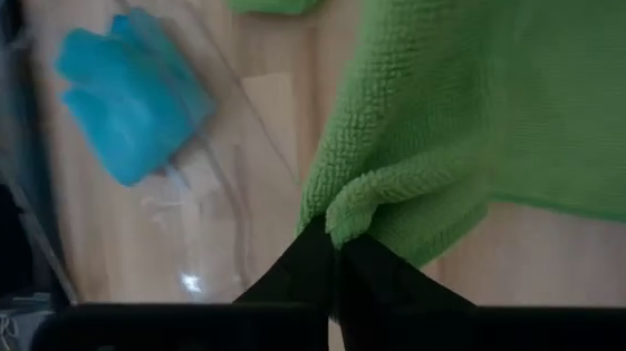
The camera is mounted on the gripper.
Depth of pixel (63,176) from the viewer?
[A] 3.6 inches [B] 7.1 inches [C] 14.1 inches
[C] 14.1 inches
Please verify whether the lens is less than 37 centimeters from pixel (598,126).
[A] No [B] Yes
[B] Yes
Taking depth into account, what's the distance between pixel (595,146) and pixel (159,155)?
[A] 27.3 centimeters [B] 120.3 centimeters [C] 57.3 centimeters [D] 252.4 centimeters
[A] 27.3 centimeters
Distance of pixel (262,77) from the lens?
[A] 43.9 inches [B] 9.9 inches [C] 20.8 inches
[B] 9.9 inches
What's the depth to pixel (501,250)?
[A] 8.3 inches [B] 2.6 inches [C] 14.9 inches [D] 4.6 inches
[A] 8.3 inches
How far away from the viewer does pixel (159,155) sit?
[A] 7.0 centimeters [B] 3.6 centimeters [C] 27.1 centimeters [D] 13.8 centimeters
[C] 27.1 centimeters
